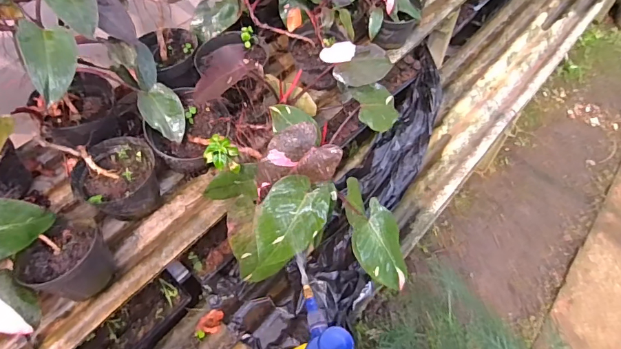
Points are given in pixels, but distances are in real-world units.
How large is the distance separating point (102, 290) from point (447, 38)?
1.390 metres

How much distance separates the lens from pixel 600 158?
1.998 m

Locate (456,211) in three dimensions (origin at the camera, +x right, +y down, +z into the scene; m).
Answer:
(0.627, 0.159, 1.842)

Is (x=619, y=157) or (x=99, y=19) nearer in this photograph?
(x=99, y=19)

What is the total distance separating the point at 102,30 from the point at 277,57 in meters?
0.559

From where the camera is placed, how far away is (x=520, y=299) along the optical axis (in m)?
1.609

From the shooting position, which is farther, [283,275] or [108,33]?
[283,275]

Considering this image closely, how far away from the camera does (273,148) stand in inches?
30.20

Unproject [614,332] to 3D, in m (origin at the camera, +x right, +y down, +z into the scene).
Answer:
(1.054, 0.546, 1.500)

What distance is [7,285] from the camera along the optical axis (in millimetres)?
792

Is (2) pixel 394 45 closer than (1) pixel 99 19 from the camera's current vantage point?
No

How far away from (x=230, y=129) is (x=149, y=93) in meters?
0.201

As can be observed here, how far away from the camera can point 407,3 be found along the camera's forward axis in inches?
47.31

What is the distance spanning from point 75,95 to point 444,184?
1.122m

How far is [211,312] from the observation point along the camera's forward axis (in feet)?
3.835

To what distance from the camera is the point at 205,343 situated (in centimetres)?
113.6

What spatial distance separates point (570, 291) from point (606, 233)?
29.4 cm

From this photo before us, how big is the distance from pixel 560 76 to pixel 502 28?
0.690 metres

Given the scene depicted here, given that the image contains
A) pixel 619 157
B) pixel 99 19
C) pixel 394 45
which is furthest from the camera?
pixel 619 157

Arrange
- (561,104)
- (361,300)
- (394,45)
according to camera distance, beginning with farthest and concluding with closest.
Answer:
(561,104) → (394,45) → (361,300)

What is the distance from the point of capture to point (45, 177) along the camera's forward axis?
104.4cm

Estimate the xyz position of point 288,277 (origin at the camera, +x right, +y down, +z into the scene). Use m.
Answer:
(-0.062, 0.292, 1.216)

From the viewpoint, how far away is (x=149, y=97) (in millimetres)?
966
